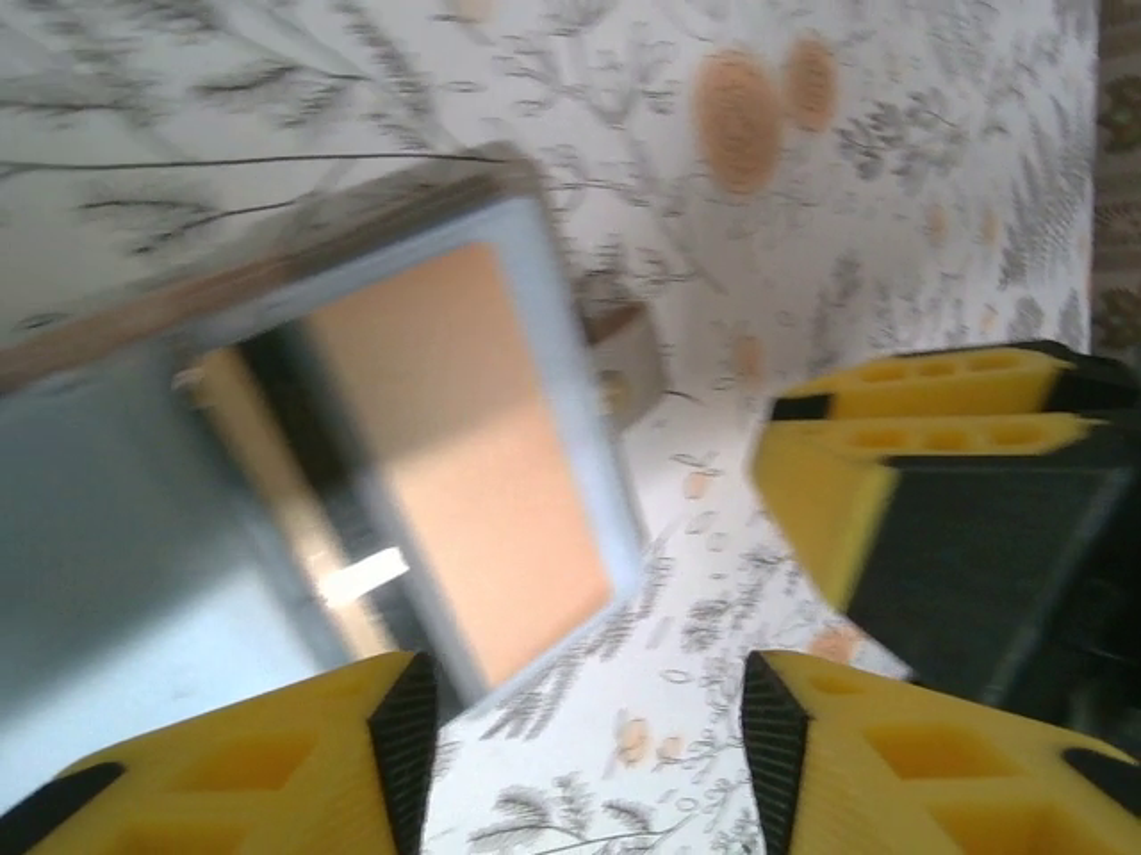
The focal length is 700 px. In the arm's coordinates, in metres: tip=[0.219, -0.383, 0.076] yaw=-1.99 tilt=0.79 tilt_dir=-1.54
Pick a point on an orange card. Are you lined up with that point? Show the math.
Orange card: at (473, 464)
Where the gripper would land if it went straight down: (410, 587)
Gap right in the picture ≈ 0.013 m
Gap up in the picture ≈ 0.022 m
Picture right, in the arm's axes = (cos(yaw), sin(yaw)) = (cos(-1.99), sin(-1.99)) = (-0.407, -0.913)
Picture up, in the arm's axes = (-sin(yaw), cos(yaw)) = (0.913, -0.407)
Move = gap right · picture right + gap up · picture up = 0.013 · (-0.407, -0.913) + 0.022 · (0.913, -0.407) = (0.015, -0.021) m
Goal = tip + move = (0.219, -0.383) + (0.015, -0.021) = (0.234, -0.404) m
Length of the move = √(0.015² + (-0.021)²) = 0.026 m
Lined up (within 0.02 m)? 0.026 ≥ 0.02, so no
